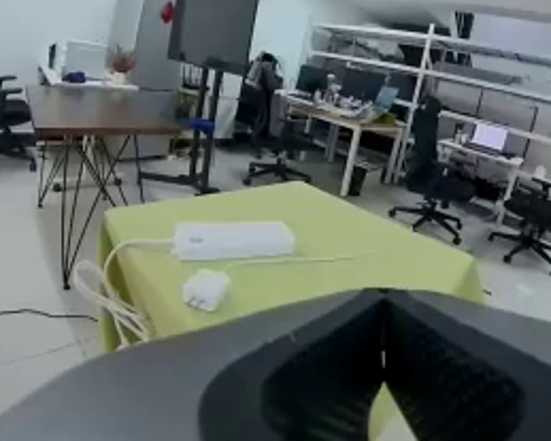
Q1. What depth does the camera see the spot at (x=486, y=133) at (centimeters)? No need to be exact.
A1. 251 centimeters

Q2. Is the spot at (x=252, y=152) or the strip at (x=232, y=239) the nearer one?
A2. The strip at (x=232, y=239)

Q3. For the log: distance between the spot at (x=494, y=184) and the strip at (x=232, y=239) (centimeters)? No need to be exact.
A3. 326 centimeters

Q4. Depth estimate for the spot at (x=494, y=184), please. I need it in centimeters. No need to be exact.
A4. 285 centimeters

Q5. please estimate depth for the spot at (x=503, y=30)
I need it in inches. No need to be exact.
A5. 155 inches

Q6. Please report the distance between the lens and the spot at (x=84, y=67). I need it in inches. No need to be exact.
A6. 79 inches

